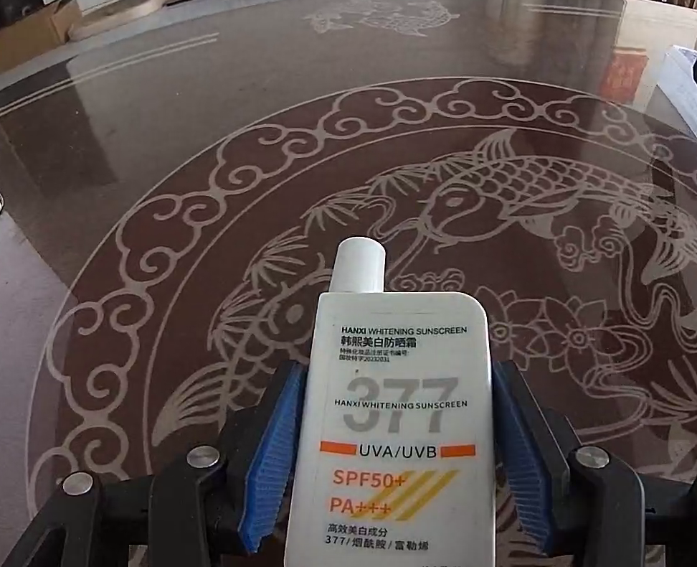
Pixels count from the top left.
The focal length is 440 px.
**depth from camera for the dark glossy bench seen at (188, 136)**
Roughly 21.6 centimeters

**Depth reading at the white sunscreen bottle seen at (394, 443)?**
Roughly 9.1 centimeters

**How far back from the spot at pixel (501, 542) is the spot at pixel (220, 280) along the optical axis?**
Roughly 6.0 centimeters

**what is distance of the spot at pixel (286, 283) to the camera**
Roughly 15.5 centimeters

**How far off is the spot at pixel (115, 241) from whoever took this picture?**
Roughly 17.7 centimeters

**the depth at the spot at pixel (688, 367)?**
Roughly 11.8 centimeters

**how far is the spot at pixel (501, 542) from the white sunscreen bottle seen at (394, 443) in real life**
Roughly 4.7 centimeters

